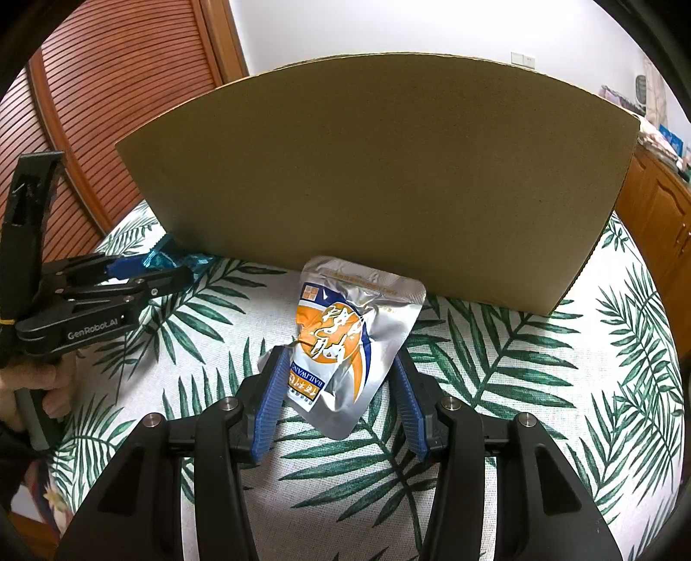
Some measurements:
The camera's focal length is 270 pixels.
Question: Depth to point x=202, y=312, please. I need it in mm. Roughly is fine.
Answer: 167 mm

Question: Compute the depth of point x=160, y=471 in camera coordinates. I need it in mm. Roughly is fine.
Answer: 46 mm

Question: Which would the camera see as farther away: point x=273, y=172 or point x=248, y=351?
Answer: point x=248, y=351

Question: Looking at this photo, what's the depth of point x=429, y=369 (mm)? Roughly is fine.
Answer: 120 mm

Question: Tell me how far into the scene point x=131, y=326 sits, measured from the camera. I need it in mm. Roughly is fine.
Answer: 118 mm

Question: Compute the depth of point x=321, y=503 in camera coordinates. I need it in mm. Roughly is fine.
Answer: 86 mm

